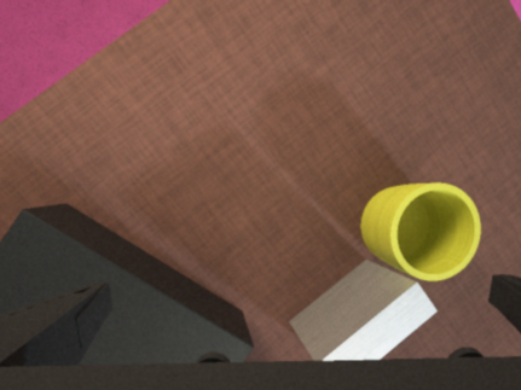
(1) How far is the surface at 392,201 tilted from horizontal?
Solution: ~89 deg
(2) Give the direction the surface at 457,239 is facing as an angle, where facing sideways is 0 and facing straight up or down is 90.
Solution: ~1 deg
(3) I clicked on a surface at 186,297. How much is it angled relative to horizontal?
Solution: ~90 deg
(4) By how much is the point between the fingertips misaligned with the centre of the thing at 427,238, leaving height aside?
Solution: ~13.3 centimeters
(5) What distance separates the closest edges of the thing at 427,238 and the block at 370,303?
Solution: ~0.5 centimeters
